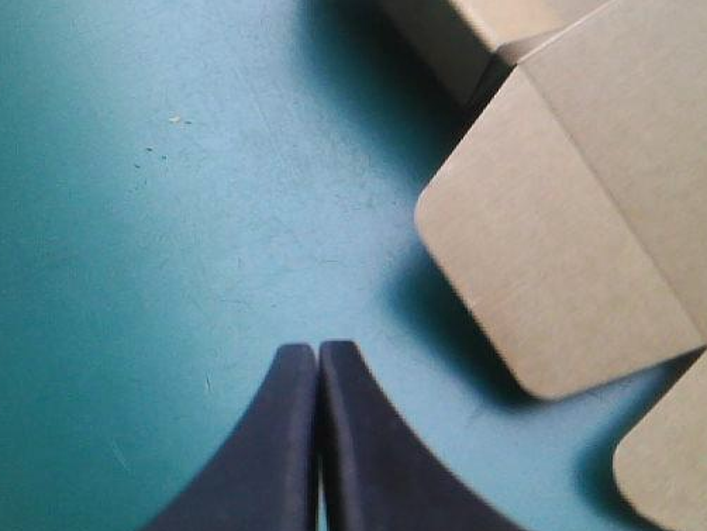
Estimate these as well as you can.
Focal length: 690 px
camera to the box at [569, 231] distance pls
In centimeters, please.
approx. 33.0cm
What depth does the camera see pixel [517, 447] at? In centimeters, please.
approx. 37.5cm
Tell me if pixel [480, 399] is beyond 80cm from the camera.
no
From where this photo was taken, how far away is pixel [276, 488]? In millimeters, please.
approx. 76mm
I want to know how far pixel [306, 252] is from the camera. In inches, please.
approx. 15.6in
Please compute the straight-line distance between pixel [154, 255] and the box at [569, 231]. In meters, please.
approx. 0.218m
